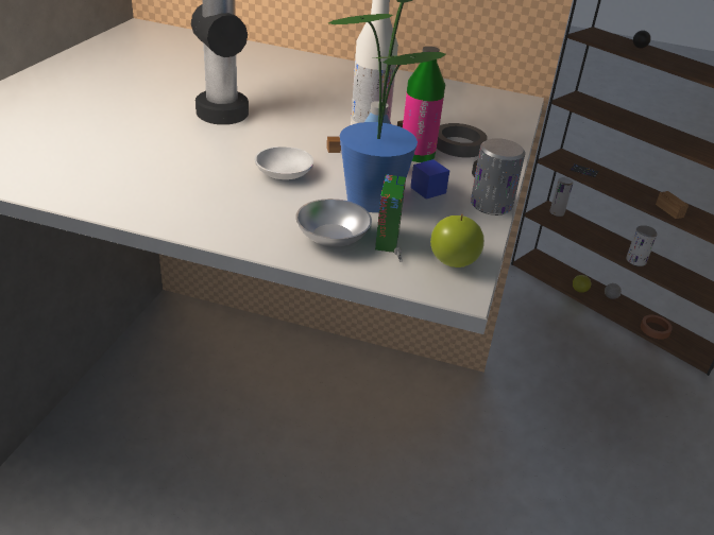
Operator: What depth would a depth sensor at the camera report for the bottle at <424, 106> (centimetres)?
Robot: 127 centimetres
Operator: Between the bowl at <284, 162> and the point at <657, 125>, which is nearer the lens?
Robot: the bowl at <284, 162>
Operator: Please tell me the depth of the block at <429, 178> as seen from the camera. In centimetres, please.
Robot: 120 centimetres
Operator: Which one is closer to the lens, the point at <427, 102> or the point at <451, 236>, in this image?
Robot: the point at <451, 236>
